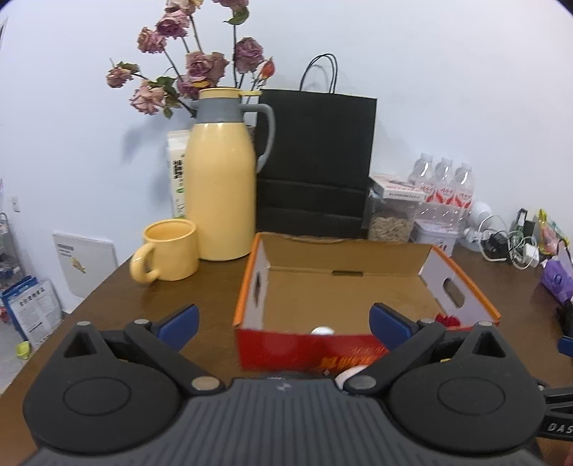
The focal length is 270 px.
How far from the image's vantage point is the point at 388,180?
1.803ft

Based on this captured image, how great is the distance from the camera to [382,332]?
121mm

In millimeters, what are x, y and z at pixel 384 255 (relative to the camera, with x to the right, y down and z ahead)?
(175, 28, 449)

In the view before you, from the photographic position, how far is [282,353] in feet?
0.824

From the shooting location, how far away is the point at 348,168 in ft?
1.733

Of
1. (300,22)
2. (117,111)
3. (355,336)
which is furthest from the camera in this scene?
(117,111)

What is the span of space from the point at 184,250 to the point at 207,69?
0.319m

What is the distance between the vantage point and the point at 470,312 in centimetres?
30.3

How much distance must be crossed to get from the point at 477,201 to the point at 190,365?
782 mm

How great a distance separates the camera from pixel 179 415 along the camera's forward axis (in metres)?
0.045

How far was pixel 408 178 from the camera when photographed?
619mm

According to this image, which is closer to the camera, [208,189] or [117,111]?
[208,189]

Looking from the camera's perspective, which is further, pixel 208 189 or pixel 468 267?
pixel 468 267

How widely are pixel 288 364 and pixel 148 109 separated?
481 mm

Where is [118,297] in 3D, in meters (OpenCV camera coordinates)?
(-0.264, 0.092, 0.356)

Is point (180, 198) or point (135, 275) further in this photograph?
point (180, 198)

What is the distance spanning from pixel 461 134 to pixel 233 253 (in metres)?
0.635

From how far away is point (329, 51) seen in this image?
1.704 ft

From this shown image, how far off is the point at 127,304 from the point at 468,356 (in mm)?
413

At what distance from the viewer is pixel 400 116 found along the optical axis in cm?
56.4

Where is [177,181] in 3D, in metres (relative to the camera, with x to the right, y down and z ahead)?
(-0.222, -0.120, 0.514)

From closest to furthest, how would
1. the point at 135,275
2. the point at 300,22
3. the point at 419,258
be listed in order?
the point at 135,275
the point at 419,258
the point at 300,22

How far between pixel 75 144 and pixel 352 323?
0.999 m
